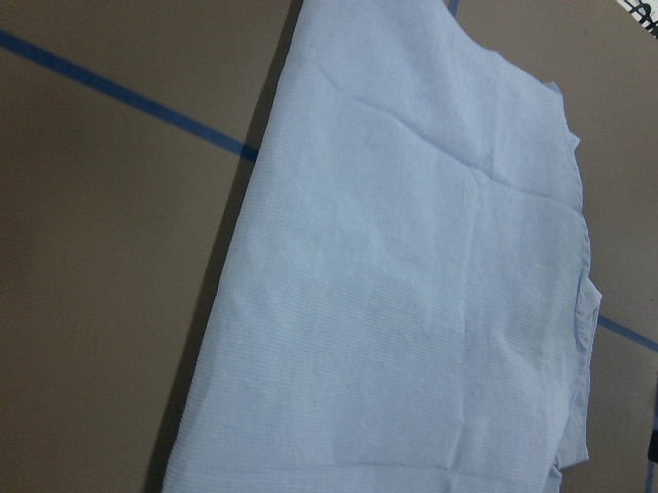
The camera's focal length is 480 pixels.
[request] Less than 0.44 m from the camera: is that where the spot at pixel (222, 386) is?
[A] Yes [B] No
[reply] A
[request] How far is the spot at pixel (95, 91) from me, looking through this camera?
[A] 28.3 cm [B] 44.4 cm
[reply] A
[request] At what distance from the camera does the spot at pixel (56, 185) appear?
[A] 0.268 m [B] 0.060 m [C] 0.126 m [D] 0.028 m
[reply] A
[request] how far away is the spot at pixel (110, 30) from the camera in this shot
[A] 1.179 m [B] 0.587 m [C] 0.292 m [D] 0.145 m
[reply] C
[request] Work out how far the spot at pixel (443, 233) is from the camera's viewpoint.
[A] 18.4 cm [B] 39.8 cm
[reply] B
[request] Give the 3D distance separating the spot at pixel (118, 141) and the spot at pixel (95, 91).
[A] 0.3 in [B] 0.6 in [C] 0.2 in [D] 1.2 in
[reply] D
